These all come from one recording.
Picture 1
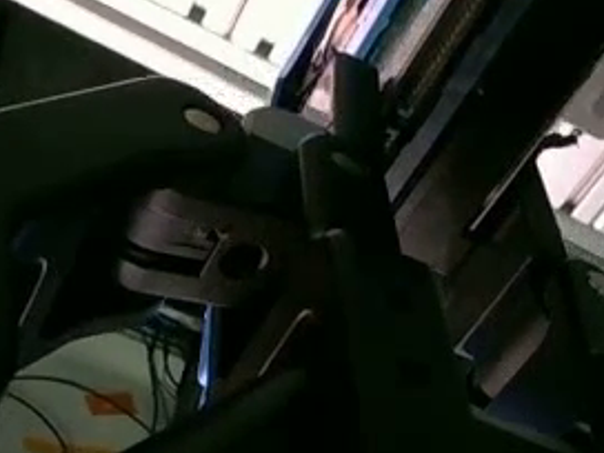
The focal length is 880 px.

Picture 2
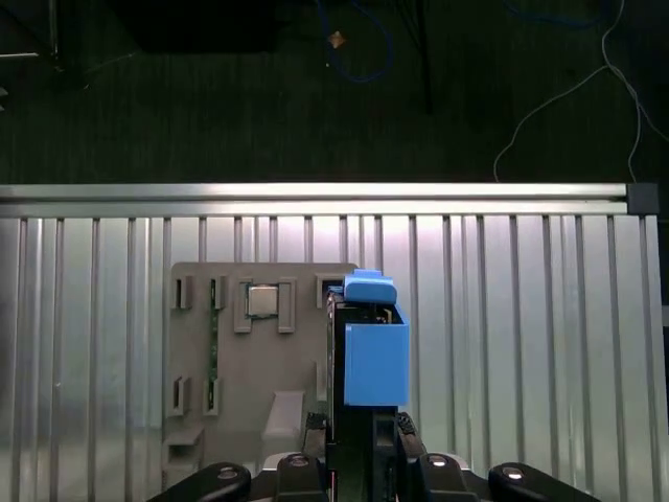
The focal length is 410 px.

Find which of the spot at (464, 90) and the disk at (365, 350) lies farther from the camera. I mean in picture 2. the spot at (464, 90)
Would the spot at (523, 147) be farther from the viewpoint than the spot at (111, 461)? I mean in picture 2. yes
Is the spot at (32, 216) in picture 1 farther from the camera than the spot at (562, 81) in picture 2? no
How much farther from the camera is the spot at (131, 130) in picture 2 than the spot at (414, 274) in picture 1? 118.4 cm
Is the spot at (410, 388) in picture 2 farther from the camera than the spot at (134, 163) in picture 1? yes
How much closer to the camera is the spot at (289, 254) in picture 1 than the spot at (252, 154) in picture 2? 117.6 cm
